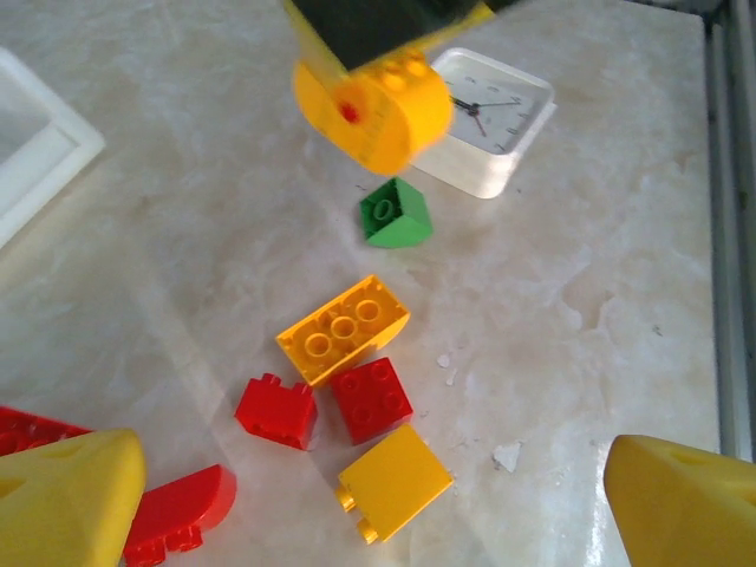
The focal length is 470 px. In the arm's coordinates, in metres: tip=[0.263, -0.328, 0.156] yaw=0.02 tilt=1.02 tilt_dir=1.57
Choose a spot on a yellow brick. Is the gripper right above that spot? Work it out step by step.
Yellow brick: at (397, 477)
Spot straight below the gripper: (362, 519)
Gap right in the image ≈ 0.014 m
Gap up in the image ≈ 0.016 m
Image right, in the arm's axes = (cos(yaw), sin(yaw)) = (cos(0.02), sin(0.02)) = (1.000, 0.020)
Image up, in the arm's axes = (-sin(yaw), cos(yaw)) = (-0.020, 1.000)
Move = gap right × image right + gap up × image up = 0.014 × (1.000, 0.020) + 0.016 × (-0.020, 1.000) = (0.014, 0.016) m
Goal = tip + move = (0.263, -0.328) + (0.014, 0.016) = (0.277, -0.312) m
Length of the move = √(0.014² + 0.016²) = 0.021 m
Lined up (within 0.02 m)? 0.021 ≥ 0.02, so no
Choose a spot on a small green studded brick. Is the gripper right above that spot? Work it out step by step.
Small green studded brick: at (395, 212)
Spot straight below the gripper: (362, 519)
Gap right in the image ≈ 0.016 m
Gap up in the image ≈ 0.167 m
Image right, in the arm's axes = (cos(yaw), sin(yaw)) = (cos(0.02), sin(0.02)) = (1.000, 0.020)
Image up, in the arm's axes = (-sin(yaw), cos(yaw)) = (-0.020, 1.000)
Move = gap right × image right + gap up × image up = 0.016 × (1.000, 0.020) + 0.167 × (-0.020, 1.000) = (0.013, 0.167) m
Goal = tip + move = (0.263, -0.328) + (0.013, 0.167) = (0.276, -0.161) m
Length of the move = √(0.013² + 0.167²) = 0.168 m
Lined up (within 0.02 m)? 0.168 ≥ 0.02, so no
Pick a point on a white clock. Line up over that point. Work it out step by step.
White clock: at (504, 105)
Spot straight below the gripper: (362, 519)
Gap right in the image ≈ 0.092 m
Gap up in the image ≈ 0.254 m
Image right, in the arm's axes = (cos(yaw), sin(yaw)) = (cos(0.02), sin(0.02)) = (1.000, 0.020)
Image up, in the arm's axes = (-sin(yaw), cos(yaw)) = (-0.020, 1.000)
Move = gap right × image right + gap up × image up = 0.092 × (1.000, 0.020) + 0.254 × (-0.020, 1.000) = (0.087, 0.256) m
Goal = tip + move = (0.263, -0.328) + (0.087, 0.256) = (0.350, -0.072) m
Length of the move = √(0.087² + 0.256²) = 0.270 m
Lined up before the move (within 0.02 m)? 0.270 ≥ 0.02, so no
